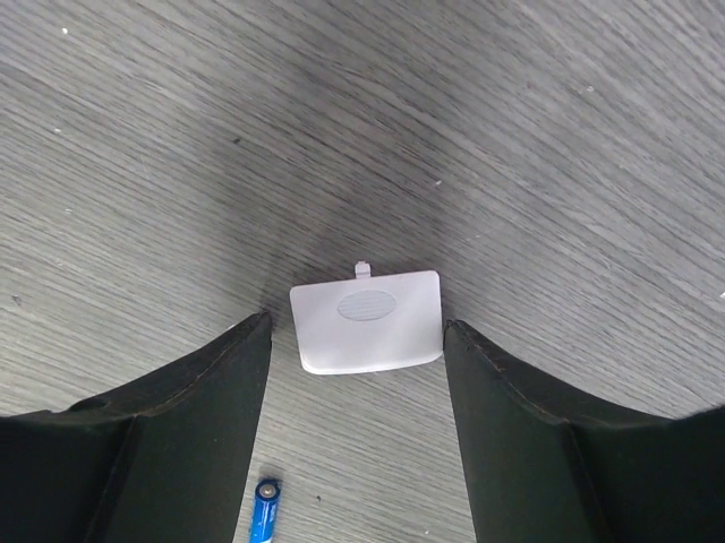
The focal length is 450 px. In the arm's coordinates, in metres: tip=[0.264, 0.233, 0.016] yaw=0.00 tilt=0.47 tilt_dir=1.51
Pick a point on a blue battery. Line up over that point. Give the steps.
Blue battery: pixel (267, 491)
Where the gripper would land: (355, 324)
Error right in the picture ≈ -0.035 m
Error up in the picture ≈ -0.077 m
Picture right, in the arm's axes = (cos(yaw), sin(yaw)) = (cos(0.00), sin(0.00)) = (1.000, 0.000)
Picture up, in the arm's axes = (-sin(yaw), cos(yaw)) = (0.000, 1.000)
Move = error right * picture right + error up * picture up = -0.035 * (1.000, 0.000) + (-0.077) * (0.000, 1.000) = (-0.035, -0.077) m
Goal = tip + move = (0.264, 0.233) + (-0.035, -0.077) = (0.229, 0.156) m
Length of the move = sqrt((-0.035)^2 + (-0.077)^2) = 0.085 m
Lined up before moving (within 0.02 m)? 0.085 >= 0.02, so no
